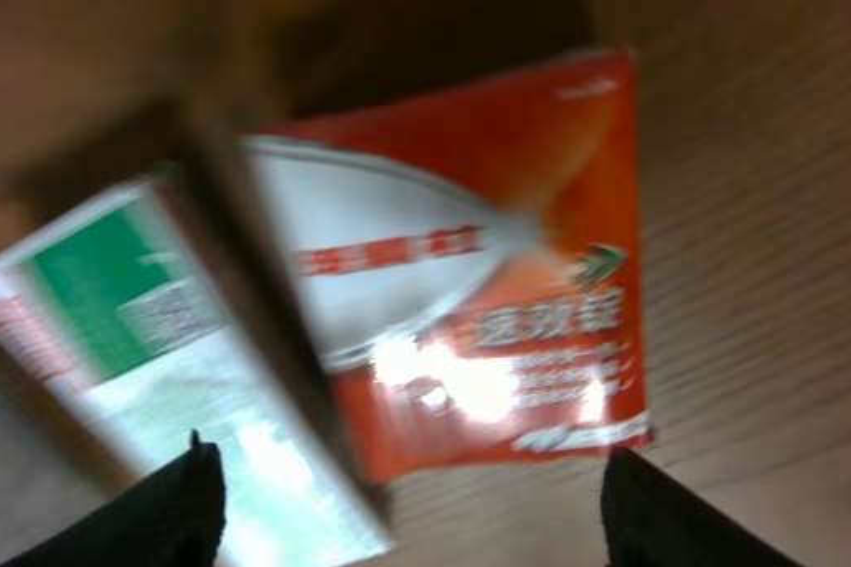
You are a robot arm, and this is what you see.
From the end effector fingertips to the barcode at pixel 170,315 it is 6 centimetres.
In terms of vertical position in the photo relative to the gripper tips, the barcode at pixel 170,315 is further up.
